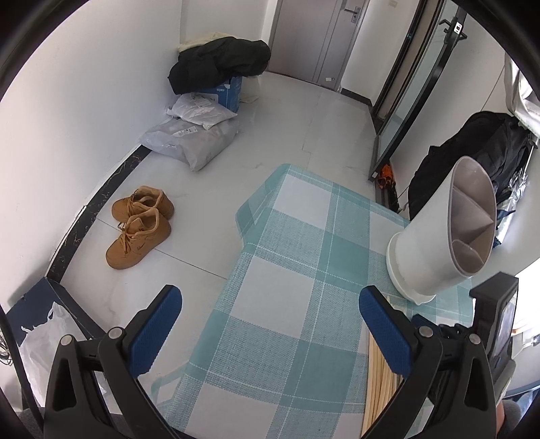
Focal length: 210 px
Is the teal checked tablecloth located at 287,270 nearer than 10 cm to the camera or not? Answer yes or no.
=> no
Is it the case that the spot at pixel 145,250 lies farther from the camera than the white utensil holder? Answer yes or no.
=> yes
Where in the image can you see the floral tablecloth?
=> I'd need a view that shows the floral tablecloth, and this one doesn't.
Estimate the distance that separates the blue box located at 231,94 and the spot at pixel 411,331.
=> Approximately 117.1 cm.
